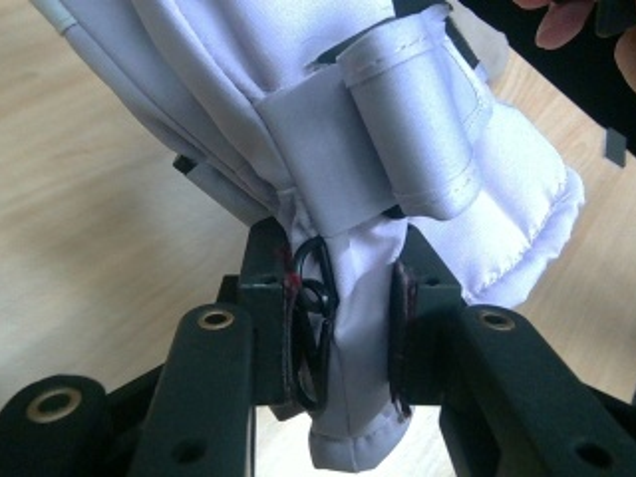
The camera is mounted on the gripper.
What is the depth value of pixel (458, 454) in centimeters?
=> 7.4 cm.
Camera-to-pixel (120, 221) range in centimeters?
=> 22.9 cm.
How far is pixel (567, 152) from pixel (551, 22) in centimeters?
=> 24.0 cm.
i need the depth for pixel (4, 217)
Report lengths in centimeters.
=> 20.8 cm.
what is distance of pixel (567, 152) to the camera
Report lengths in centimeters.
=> 39.6 cm.
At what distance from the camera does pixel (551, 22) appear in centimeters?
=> 19.0 cm.
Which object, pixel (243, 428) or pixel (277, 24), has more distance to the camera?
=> Pixel (277, 24).
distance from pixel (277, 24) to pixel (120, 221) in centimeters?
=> 18.6 cm.
